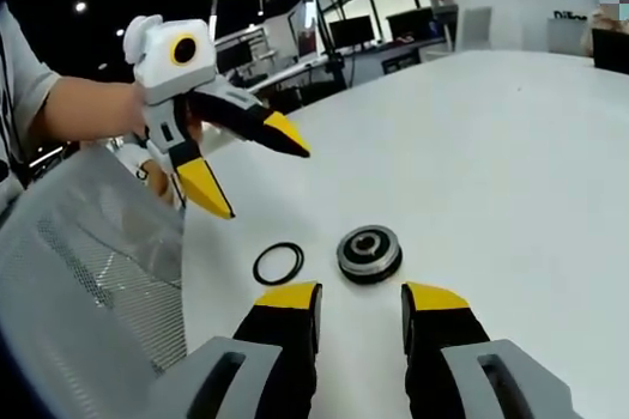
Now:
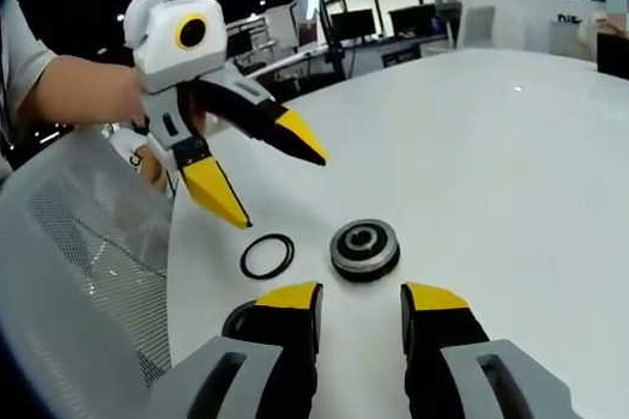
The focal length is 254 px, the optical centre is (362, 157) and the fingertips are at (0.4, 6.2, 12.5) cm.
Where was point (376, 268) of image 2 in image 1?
[380, 271]
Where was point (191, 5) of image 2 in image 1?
[182, 26]
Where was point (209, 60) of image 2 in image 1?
[201, 73]
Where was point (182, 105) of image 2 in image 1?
[179, 115]
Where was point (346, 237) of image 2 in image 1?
[352, 243]
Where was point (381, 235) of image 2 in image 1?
[384, 240]
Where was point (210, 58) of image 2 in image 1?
[202, 71]
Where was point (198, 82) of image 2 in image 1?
[193, 93]
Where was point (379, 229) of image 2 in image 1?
[382, 234]
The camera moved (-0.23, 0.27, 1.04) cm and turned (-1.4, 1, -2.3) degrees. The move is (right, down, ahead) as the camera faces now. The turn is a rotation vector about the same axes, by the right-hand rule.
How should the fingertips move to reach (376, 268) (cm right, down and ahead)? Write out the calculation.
Match in image 1: (380, 271)
Lens distortion: small
Corrected for the turn = (380, 271) rotated by (1.4, -1, 2.3) degrees = (371, 264)
Shift in x = 371 - 376 = -5 px, too small to triangulate
Estimated depth ≈ 13.4 cm
Right of the camera ≈ 0.8 cm
Down from the camera ≈ 6.3 cm
Offset = (right, down, depth) - fingertips = (0.8, 6.3, 13.4) - (0.4, 6.2, 12.5) = (0.4, 0.1, 0.9) cm
Between the fingers? maybe
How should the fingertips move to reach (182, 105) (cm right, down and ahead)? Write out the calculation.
Match in image 1: (179, 115)
Lens distortion: too large to triangulate
Estimated depth ≈ 14.9 cm
Right of the camera ≈ -13.1 cm
Down from the camera ≈ -3.8 cm
Offset = (right, down, depth) - fingertips = (-13.1, -3.8, 14.9) - (0.4, 6.2, 12.5) = (-13.5, -10.0, 2.4) cm
Between the fingers? no
